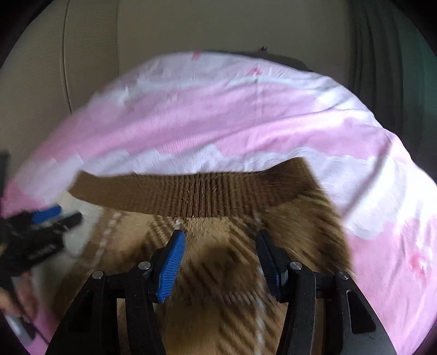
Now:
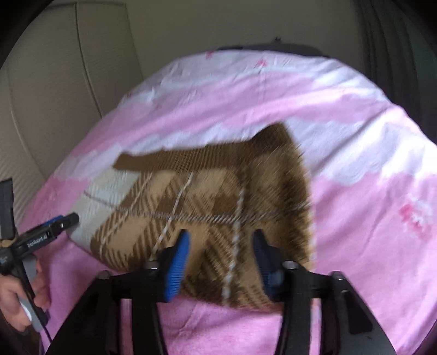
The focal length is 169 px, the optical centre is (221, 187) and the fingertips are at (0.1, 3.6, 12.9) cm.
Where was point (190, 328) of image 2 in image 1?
out of view
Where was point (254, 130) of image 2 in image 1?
[260, 159]
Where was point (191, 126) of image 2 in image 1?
[172, 143]
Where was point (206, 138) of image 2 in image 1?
[194, 164]
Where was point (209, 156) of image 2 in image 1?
[200, 194]
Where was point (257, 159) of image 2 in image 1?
[276, 209]
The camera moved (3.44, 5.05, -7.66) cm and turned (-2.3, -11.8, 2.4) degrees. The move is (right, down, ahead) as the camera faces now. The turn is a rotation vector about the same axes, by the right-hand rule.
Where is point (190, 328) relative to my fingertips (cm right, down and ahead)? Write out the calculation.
Same point in image 1: out of view, so can't triangulate
Estimated depth ≈ 11.4 cm
Right of the camera ≈ -2.9 cm
Down from the camera ≈ 13.2 cm
Offset = (right, down, depth) − fingertips = (-2.9, 13.2, 11.4) − (0.1, 3.6, 12.9) = (-3.0, 9.6, -1.5) cm
Is that point where the fingertips would close? no
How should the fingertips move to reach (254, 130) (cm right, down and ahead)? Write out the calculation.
Same point in image 1: (260, 159)
Lens distortion: small
Corrected for the turn = (260, 159) rotated by (2.3, 11.8, -2.4) degrees = (298, 147)
Disparity in x = 298 − 254 = 44 px
Pixels from centre = 298 − 221 = 77 px
Depth = (focal length × move right − pixels from centre × move ahead) / disparity = (169 × 3.44 − 77 × (-7.66)) / 44 = (581.36 − (-589.82)) / 44 = 1171.18 / 44 = 26.6 cm
Right of the camera ≈ 5.5 cm
Down from the camera ≈ -9.6 cm
Offset = (right, down, depth) − fingertips = (5.5, -9.6, 26.6) − (0.1, 3.6, 12.9) = (5.4, -13.2, 13.7) cm
Is that point where the fingertips would close? no
